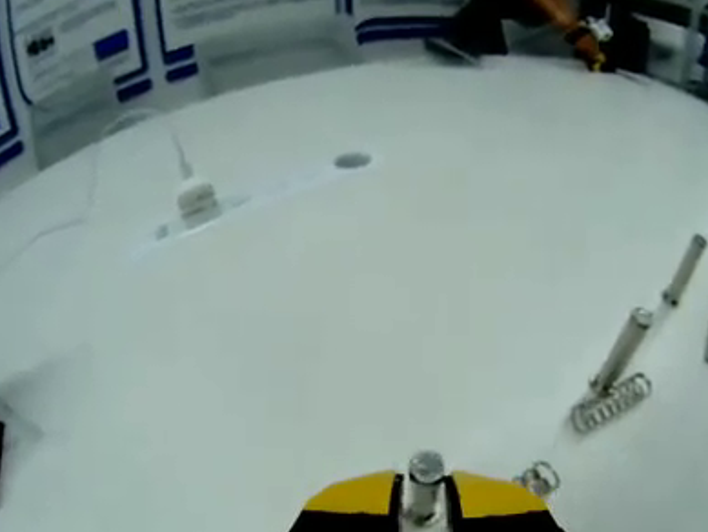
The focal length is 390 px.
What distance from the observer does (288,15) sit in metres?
1.717

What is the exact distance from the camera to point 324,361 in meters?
0.212

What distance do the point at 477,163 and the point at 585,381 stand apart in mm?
283

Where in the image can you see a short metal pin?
(423,485)

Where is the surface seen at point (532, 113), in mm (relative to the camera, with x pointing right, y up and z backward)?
(284, 258, -556)

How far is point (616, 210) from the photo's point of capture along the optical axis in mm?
313

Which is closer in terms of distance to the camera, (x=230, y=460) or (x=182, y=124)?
(x=230, y=460)

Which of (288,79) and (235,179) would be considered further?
(288,79)

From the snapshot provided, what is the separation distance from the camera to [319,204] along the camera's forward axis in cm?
34.5

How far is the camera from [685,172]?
1.296 ft

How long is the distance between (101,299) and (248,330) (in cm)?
15.5

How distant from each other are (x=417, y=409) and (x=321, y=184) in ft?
0.838

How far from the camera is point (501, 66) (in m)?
0.940

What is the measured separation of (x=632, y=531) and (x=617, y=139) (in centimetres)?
56.6

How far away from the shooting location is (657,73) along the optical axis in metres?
1.519

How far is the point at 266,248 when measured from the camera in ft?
0.986

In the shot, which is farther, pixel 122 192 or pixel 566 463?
pixel 122 192

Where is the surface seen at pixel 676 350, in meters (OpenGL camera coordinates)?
(0.206, -0.052, -0.182)
